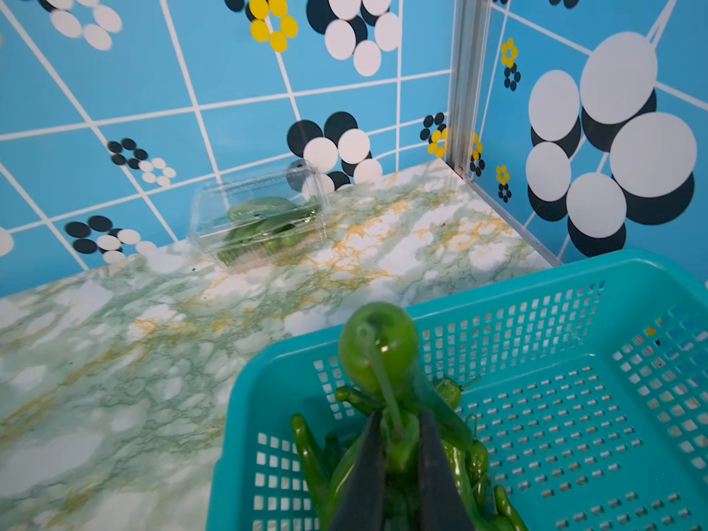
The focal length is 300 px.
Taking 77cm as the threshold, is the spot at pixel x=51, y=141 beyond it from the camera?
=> No
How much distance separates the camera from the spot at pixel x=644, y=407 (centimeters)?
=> 23.4cm, roughly.
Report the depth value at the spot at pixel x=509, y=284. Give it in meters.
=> Around 0.224m.
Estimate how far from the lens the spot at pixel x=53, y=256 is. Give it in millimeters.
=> Estimated at 469mm.
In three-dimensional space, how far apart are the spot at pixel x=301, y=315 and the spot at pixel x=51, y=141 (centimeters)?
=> Looks like 34.8cm.
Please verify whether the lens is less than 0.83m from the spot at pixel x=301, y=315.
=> Yes
